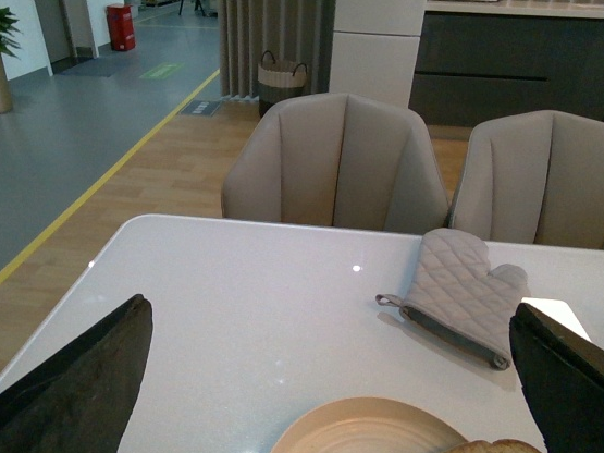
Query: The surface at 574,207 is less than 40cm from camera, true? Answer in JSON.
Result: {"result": false}
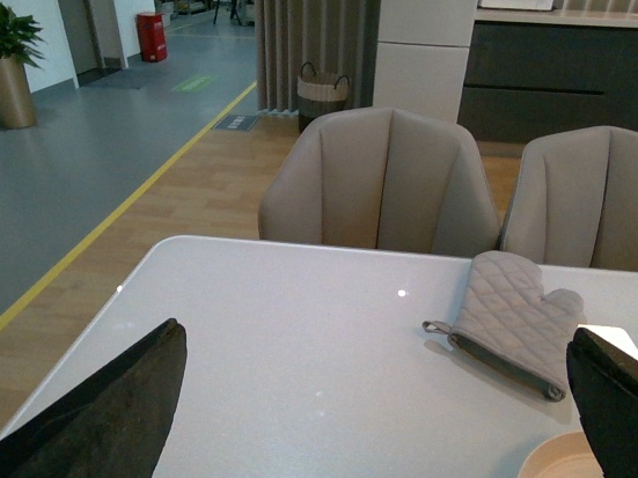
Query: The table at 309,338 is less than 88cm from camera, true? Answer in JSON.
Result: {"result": true}
